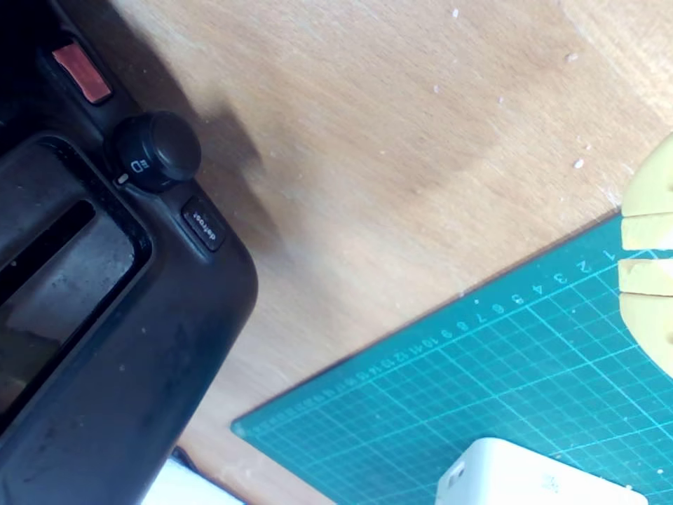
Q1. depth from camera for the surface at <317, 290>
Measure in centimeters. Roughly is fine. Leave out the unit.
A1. 37

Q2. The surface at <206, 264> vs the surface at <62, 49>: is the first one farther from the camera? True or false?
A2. true

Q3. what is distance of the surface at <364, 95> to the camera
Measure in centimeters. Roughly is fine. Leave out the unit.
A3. 27

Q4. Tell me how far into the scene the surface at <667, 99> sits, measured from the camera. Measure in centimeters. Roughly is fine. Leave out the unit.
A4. 23

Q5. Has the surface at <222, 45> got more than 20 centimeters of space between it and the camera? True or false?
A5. true

